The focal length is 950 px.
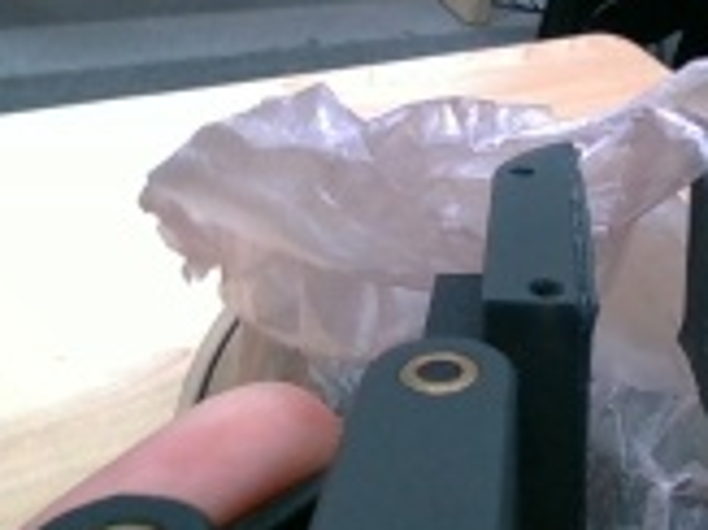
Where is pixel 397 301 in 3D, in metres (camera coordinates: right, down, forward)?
(0.008, 0.006, 0.163)

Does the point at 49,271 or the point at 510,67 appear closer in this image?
the point at 49,271

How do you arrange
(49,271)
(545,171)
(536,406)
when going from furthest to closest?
(49,271)
(545,171)
(536,406)

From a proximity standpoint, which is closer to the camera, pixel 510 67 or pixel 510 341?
pixel 510 341

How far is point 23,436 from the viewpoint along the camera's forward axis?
36.4 cm

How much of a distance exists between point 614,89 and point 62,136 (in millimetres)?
340

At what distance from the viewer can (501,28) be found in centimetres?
209.7

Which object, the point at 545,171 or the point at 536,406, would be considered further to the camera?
the point at 545,171

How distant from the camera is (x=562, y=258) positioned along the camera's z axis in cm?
8.6

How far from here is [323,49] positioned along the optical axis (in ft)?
6.257

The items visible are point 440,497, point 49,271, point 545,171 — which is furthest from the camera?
point 49,271

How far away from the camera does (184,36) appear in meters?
1.870

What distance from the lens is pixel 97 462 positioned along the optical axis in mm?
358

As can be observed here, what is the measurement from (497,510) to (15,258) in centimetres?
40.1

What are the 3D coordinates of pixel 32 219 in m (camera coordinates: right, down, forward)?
(-0.137, -0.022, 0.452)

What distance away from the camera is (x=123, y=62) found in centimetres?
177.2

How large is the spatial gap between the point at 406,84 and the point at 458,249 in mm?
437

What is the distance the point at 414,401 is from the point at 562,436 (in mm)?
19

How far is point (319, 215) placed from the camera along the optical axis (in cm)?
17.4

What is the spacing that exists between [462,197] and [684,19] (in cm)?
139.6

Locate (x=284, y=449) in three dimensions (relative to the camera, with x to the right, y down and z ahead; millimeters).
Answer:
(-5, 14, 79)

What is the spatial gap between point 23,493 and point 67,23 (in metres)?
1.641

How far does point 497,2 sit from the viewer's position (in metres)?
2.177
